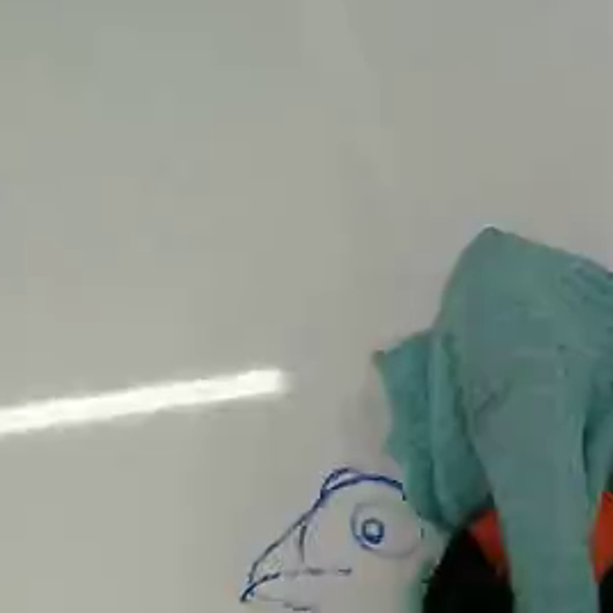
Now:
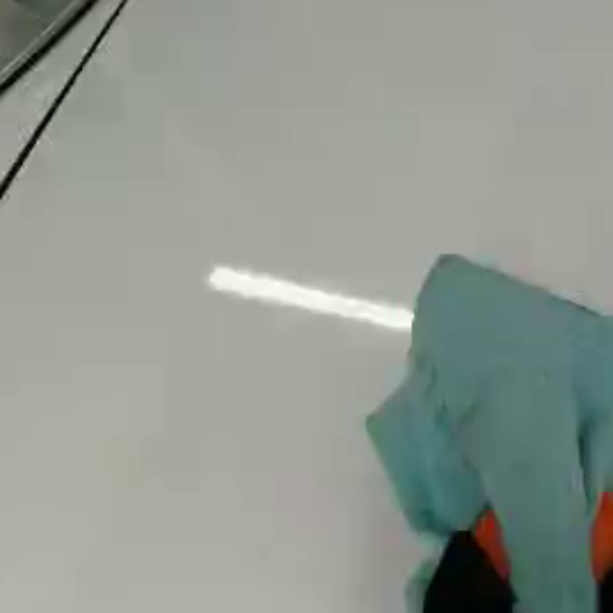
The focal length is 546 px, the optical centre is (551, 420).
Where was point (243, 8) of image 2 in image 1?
out of view
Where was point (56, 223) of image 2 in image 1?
out of view
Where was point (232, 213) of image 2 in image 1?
out of view
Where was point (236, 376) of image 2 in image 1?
out of view
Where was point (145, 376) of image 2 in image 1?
out of view
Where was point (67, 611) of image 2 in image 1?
out of view
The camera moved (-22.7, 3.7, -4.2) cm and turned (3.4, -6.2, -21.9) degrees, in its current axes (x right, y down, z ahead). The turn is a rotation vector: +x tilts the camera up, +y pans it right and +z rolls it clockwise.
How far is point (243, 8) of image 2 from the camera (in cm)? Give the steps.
Match in image 1: out of view, so can't triangulate
Depth ≈ 34.5 cm
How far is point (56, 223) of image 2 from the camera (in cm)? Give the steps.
Match in image 1: out of view, so can't triangulate
Depth ≈ 29.3 cm
